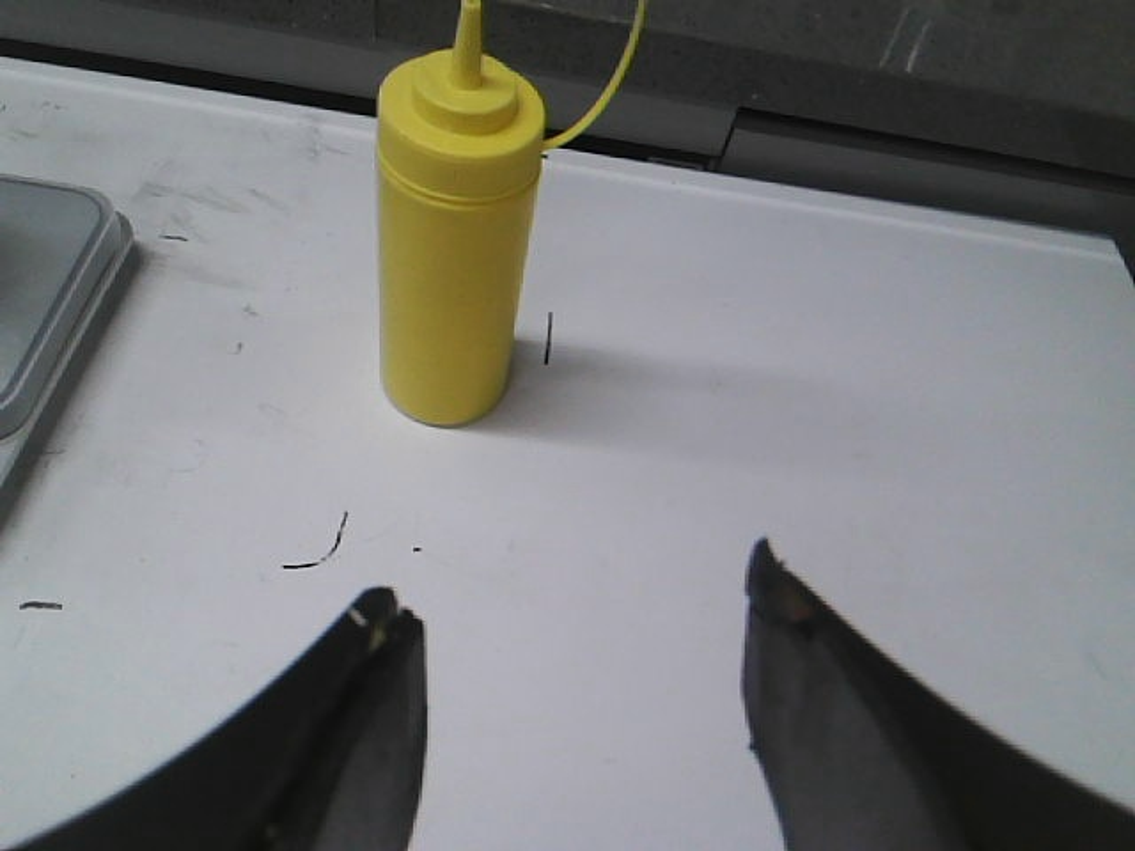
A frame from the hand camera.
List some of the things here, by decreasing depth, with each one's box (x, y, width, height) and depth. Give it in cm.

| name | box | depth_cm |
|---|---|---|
| gray metal tray | [0, 176, 133, 310] | 41.0 |
| yellow squeeze bottle | [378, 0, 268, 426] | 30.3 |

